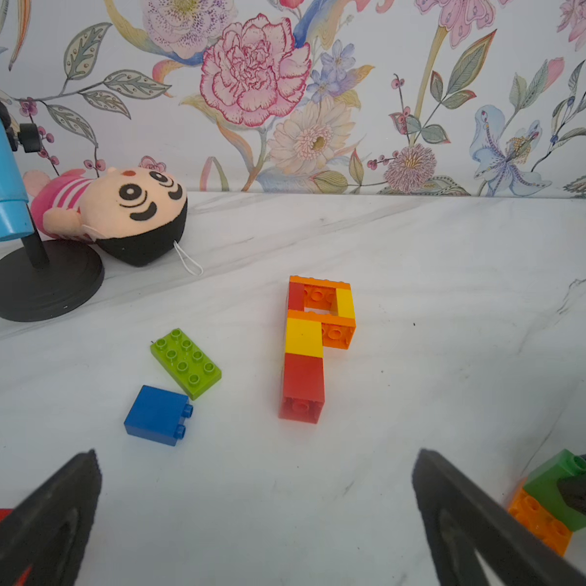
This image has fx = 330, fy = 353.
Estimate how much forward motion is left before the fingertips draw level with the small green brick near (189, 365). 0.160 m or so.
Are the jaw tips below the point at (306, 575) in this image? Nope.
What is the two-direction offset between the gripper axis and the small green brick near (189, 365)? Move 0.059 m to the left and 0.096 m down.
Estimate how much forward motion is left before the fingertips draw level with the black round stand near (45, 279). 0.240 m or so.
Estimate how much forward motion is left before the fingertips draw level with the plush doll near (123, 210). 0.262 m or so.
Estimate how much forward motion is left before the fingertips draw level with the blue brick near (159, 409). 0.119 m or so.
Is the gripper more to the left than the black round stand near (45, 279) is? Nope.
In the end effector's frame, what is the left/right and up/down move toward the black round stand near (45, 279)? Aligning the claw with the black round stand near (45, 279) in gripper coordinates takes 0.217 m to the left and 0.058 m down.
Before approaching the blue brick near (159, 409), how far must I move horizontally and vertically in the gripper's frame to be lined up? The in-plane displacement from the gripper axis to the blue brick near (159, 409) amounts to 0.074 m to the left and 0.102 m down.
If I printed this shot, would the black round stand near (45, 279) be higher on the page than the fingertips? Yep.
